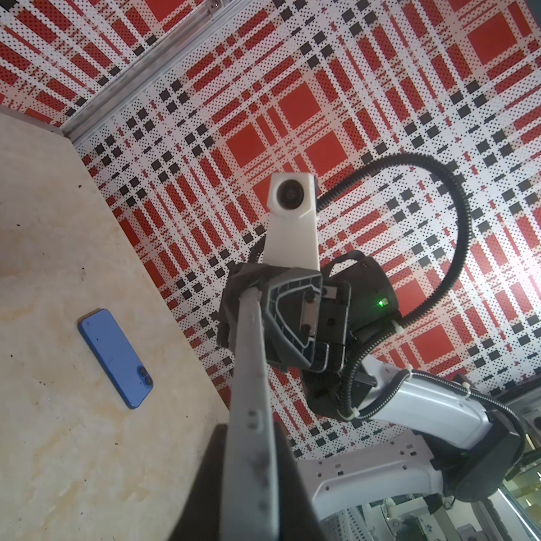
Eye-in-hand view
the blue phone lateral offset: Left 0.191 meters.
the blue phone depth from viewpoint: 0.463 meters.
